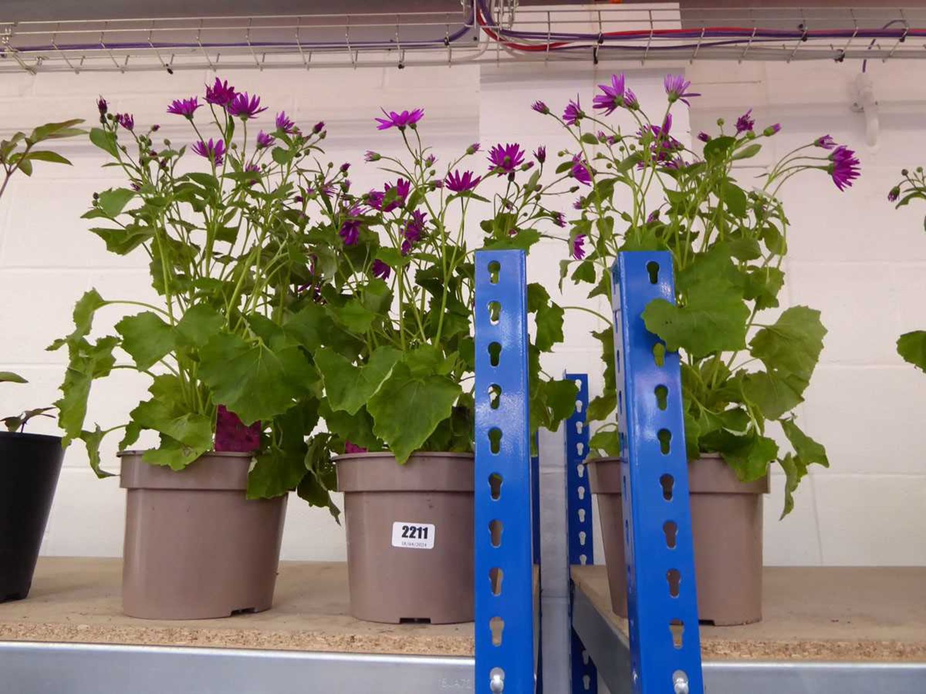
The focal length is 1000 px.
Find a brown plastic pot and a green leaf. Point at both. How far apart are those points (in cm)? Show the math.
Brown plastic pot: pixel (710, 532), depth ≈ 96.8 cm
Green leaf: pixel (254, 377), depth ≈ 99.9 cm
Difference across the image ≈ 47.1 cm
Depth difference = 99.9 - 96.8 = 3.1 cm
Distance = √(difference across the image² + depth difference²) = √(47.1² + 3.1²) = 47.2 cm
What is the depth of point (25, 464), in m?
1.12
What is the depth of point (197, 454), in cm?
99.9
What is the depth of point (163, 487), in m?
1.01
